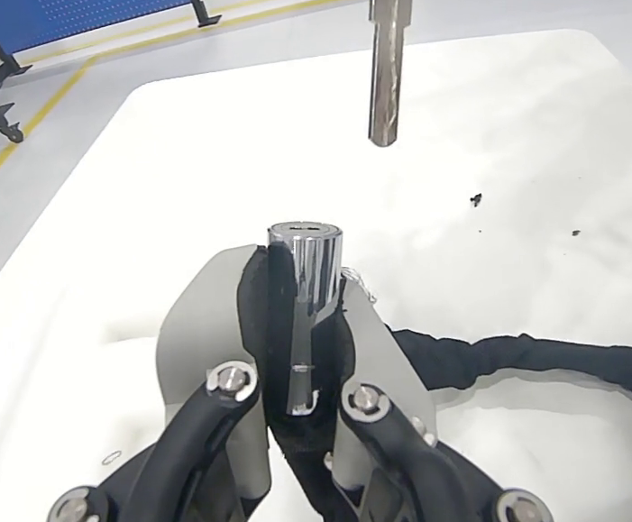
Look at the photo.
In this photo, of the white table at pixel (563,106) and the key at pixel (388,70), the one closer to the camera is the key.
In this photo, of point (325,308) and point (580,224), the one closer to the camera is point (325,308).
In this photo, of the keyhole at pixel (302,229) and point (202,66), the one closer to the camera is the keyhole at pixel (302,229).
